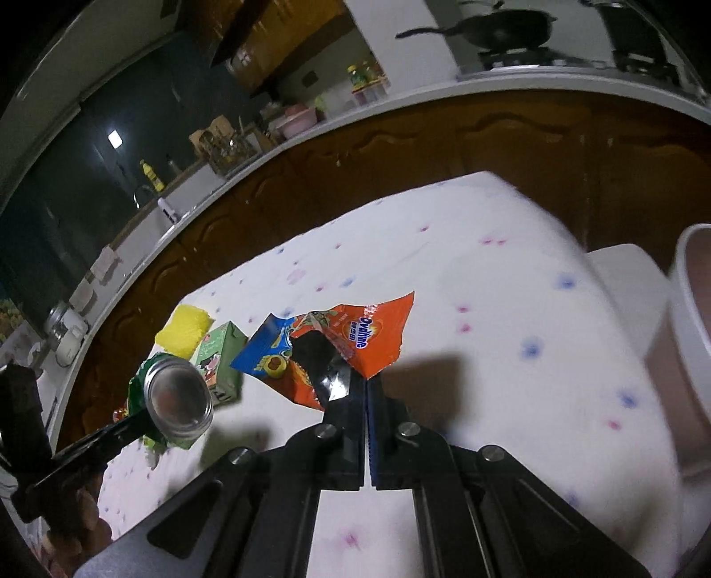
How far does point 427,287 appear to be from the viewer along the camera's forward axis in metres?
0.217

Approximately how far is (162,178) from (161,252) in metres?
0.699

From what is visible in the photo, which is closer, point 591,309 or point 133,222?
point 591,309

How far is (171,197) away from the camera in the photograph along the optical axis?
1.275m

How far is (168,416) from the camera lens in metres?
0.134

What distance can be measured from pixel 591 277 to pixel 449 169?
2.158 ft

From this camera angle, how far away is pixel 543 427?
10.8 centimetres

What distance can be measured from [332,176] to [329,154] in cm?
11.4

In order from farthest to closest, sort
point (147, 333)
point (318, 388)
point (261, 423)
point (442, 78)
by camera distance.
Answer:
1. point (147, 333)
2. point (442, 78)
3. point (261, 423)
4. point (318, 388)

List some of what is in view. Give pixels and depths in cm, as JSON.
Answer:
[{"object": "orange wrapper", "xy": [355, 343], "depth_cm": 12.3}]

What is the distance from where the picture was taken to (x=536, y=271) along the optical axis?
0.172m

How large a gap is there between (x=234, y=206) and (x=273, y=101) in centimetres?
111.9

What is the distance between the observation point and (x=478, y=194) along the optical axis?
0.900 feet

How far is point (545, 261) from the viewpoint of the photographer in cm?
17.3

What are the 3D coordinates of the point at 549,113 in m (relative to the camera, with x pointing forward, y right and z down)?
(0.361, 0.396, -0.403)

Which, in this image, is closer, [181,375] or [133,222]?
[181,375]

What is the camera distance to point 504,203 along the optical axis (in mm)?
241

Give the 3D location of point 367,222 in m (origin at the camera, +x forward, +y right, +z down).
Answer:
(0.340, 0.009, -0.106)
